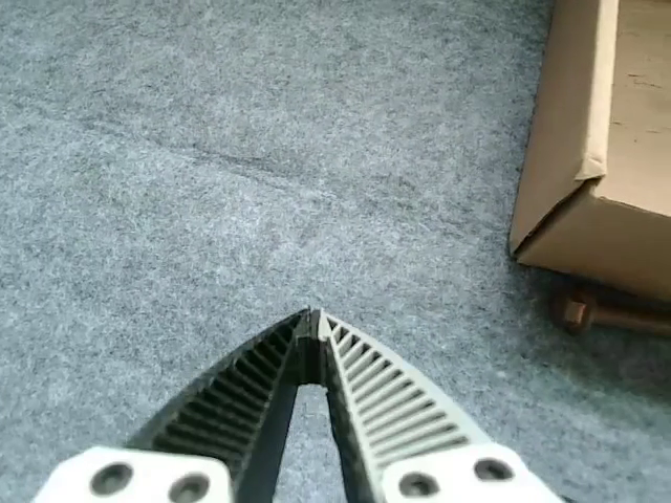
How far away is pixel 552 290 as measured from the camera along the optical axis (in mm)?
171

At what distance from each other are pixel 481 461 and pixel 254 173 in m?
0.138

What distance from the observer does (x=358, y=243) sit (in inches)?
6.90

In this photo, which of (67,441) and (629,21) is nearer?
(67,441)

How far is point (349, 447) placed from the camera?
8.8 centimetres

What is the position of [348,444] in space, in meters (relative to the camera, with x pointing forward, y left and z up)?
(0.089, -0.004, -0.037)

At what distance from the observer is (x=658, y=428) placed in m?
0.161

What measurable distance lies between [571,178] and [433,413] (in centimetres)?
7.7

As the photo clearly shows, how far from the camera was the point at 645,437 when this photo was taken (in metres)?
0.160

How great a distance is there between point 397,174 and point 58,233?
13.0 centimetres

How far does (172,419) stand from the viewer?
87 mm

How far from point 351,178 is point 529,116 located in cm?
7.8

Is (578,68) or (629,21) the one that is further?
(629,21)

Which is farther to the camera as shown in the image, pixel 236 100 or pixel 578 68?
pixel 236 100

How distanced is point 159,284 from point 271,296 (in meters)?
0.040

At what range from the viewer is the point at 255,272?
171mm

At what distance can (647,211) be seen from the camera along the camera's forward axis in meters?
0.124

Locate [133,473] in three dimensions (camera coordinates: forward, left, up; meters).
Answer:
(0.071, 0.029, -0.034)

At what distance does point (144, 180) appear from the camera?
0.184 m

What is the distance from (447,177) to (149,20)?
0.147 meters

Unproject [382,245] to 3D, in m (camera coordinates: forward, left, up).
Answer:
(0.175, -0.020, 0.000)
